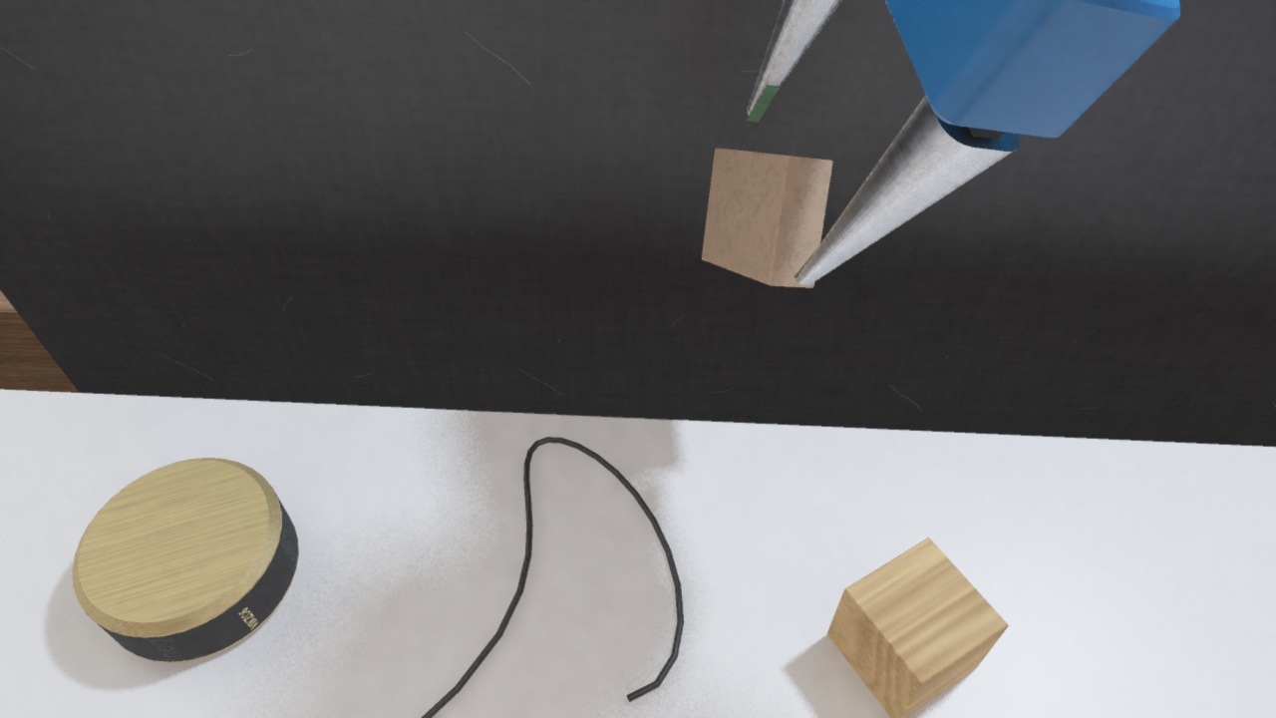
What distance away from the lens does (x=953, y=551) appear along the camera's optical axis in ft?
1.376

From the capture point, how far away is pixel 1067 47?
243mm

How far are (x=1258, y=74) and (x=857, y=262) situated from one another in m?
0.208

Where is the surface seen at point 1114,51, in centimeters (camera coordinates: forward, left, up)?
(24.8, -13.0, 8.4)

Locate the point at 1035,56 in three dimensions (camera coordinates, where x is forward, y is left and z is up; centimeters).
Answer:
(24.4, -10.7, 8.1)

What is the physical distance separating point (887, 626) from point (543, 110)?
29.3 cm

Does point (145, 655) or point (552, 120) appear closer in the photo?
point (145, 655)

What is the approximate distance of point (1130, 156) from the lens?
18.26 inches

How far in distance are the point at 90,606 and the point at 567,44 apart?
319 millimetres

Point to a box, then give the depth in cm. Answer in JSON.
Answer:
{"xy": [765, 213], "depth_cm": 38.3}

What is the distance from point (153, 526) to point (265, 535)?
0.049 m

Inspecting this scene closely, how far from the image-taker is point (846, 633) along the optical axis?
375mm

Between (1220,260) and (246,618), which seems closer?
(246,618)

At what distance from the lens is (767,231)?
38.1 centimetres

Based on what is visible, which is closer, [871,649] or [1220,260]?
[871,649]

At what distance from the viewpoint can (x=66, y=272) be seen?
0.576 meters

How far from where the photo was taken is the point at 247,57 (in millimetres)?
448

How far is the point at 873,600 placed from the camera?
35.6 cm
